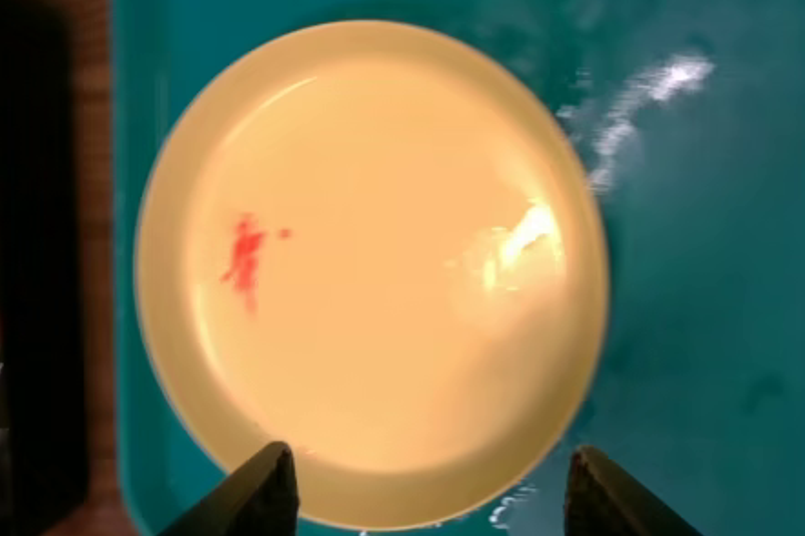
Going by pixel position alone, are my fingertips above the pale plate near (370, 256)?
no
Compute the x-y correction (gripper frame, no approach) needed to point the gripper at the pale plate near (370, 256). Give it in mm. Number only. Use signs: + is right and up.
-23, -24
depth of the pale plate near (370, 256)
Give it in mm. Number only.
232
